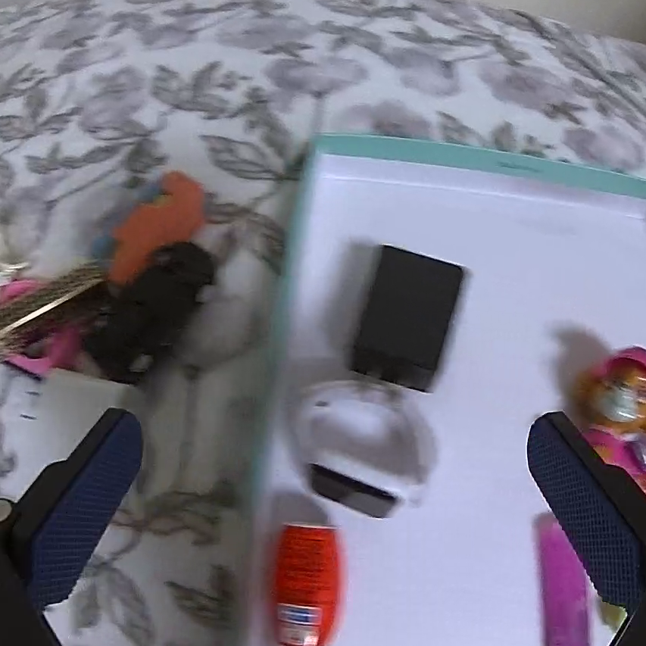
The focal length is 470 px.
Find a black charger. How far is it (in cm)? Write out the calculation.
Position in the image: (410, 313)
Endpoints: (387, 381), (424, 255)
Apparent size = √((424 - 387)² + (381 - 255)²) = 131 px
Physical size ≈ 5.7 cm
Distance = focal length × physical size / apparent size = 470 × 5.7 / 131 = 20.5 cm
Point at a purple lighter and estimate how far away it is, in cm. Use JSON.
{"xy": [564, 598], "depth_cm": 14.6}
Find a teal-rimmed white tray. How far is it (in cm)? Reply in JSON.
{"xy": [497, 174], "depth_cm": 24.8}
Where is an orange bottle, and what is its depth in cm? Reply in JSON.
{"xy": [308, 584], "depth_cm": 14.6}
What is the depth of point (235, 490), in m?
0.184
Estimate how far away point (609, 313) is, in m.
0.220
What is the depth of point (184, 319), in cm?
20.5
